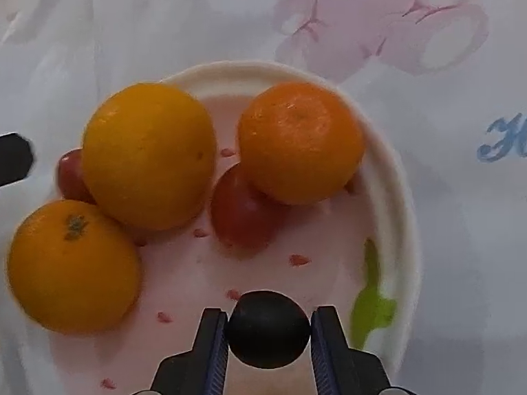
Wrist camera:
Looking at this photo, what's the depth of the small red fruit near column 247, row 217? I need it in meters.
0.162 meters.
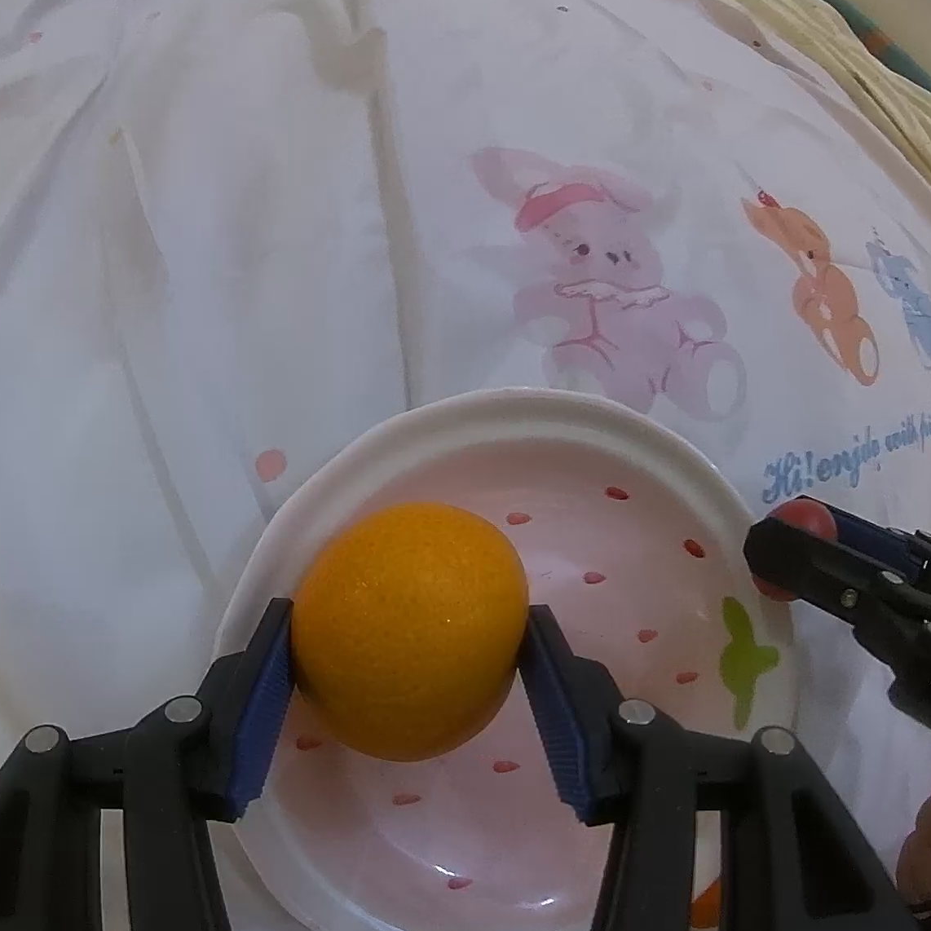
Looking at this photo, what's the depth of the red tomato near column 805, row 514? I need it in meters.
0.123 meters.
